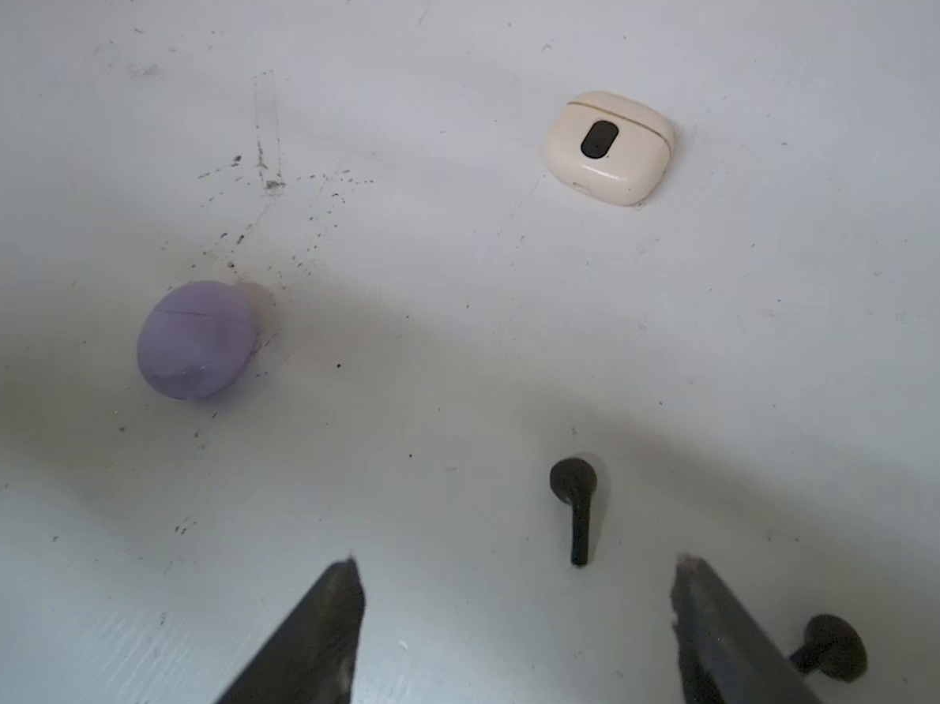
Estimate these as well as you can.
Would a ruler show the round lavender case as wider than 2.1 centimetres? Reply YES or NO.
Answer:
YES
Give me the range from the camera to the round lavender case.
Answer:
22.4 centimetres
